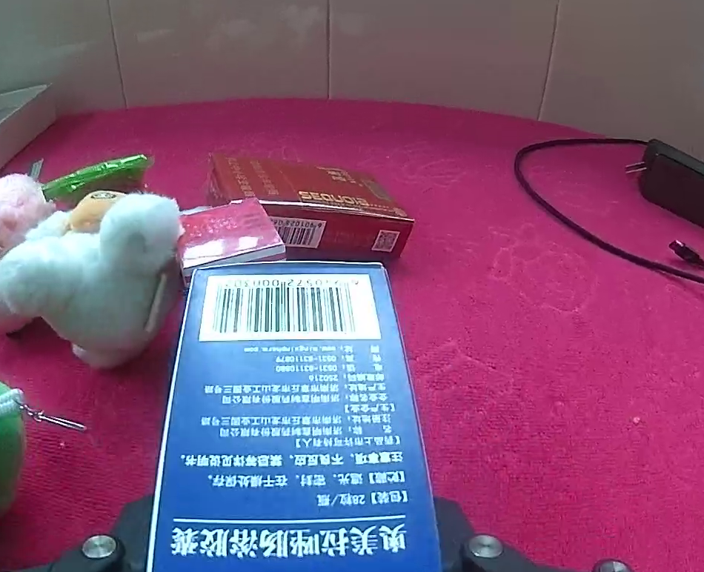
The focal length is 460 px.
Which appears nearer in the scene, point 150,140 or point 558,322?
point 558,322

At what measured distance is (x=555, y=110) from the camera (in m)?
0.383

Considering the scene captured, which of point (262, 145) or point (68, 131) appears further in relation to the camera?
point (68, 131)

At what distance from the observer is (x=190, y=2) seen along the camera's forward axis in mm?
326

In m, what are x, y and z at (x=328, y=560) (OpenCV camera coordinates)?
(-0.003, 0.043, 0.063)

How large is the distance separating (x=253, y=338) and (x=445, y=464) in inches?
3.24

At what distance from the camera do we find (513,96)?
378 mm

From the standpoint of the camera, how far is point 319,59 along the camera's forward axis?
36.6cm

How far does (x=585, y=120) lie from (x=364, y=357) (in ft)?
1.342

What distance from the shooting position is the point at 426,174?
0.284m

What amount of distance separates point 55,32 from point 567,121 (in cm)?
49.6

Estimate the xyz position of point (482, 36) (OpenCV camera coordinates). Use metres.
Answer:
(0.119, -0.218, 0.345)

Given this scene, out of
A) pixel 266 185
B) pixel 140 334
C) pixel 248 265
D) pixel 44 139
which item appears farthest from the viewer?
pixel 44 139

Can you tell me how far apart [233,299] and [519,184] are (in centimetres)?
24.1

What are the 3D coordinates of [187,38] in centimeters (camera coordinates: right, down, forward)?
(-13.8, -22.7, 34.8)

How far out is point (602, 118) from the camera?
380mm

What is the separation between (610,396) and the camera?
161 mm

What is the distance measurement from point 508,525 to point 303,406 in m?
0.087

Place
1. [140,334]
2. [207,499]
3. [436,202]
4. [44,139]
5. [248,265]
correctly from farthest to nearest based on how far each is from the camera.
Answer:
1. [44,139]
2. [436,202]
3. [140,334]
4. [248,265]
5. [207,499]

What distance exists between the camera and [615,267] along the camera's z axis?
22.6 cm

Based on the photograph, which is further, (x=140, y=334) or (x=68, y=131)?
(x=68, y=131)

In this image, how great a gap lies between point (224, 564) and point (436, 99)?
0.402 meters

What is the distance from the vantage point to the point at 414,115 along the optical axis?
0.367 meters
